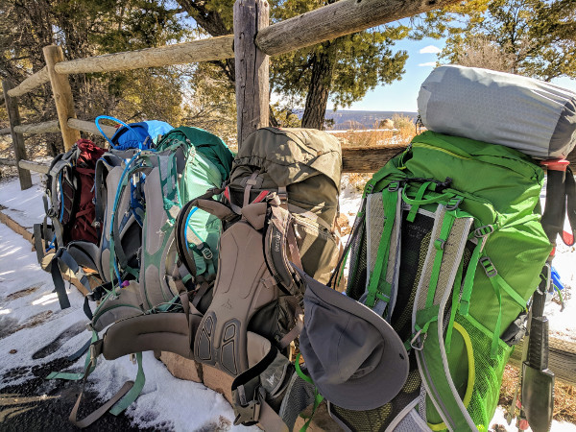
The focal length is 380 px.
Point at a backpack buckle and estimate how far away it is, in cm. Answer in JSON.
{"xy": [249, 407], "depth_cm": 92.9}
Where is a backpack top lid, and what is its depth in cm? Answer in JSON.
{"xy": [291, 155], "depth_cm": 102.8}
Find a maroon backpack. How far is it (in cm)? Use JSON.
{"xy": [70, 198], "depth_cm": 160.0}
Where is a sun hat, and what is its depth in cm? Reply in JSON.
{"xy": [349, 350], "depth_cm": 72.6}
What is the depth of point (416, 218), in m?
0.822
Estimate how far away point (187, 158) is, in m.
1.269
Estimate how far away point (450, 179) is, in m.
0.806
